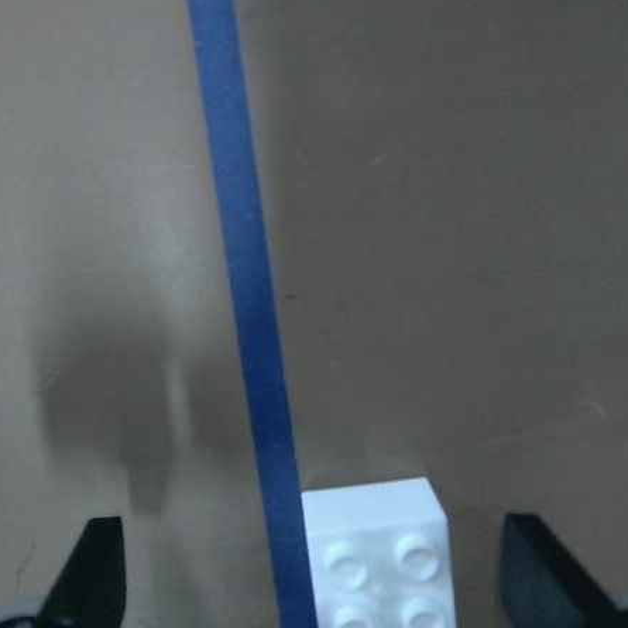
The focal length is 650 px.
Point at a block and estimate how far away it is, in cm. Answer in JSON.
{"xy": [377, 536], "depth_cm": 15.0}
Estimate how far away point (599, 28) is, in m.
0.145
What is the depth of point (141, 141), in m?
0.151
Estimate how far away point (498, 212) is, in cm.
15.4
